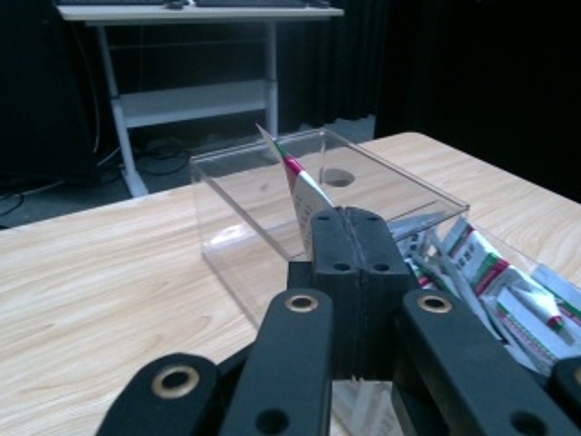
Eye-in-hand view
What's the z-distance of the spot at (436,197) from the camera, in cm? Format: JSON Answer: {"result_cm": 32.0}
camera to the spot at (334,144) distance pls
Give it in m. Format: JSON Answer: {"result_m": 0.415}
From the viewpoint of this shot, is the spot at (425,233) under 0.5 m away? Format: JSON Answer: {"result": true}
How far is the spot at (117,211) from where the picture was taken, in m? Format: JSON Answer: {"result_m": 0.480}
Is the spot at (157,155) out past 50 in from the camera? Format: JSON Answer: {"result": true}
